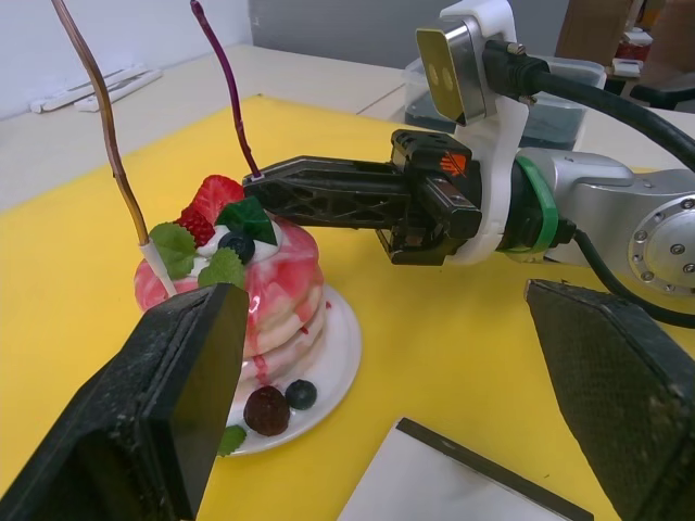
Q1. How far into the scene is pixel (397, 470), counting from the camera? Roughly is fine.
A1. 7 in, roughly.

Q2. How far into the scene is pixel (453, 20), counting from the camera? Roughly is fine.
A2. 6 in, roughly.

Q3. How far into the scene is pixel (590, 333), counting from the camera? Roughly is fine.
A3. 3 in, roughly.

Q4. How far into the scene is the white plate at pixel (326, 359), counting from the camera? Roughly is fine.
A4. 9 in, roughly.

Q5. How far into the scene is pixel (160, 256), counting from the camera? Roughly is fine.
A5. 7 in, roughly.

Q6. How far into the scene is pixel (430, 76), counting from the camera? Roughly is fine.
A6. 7 in, roughly.

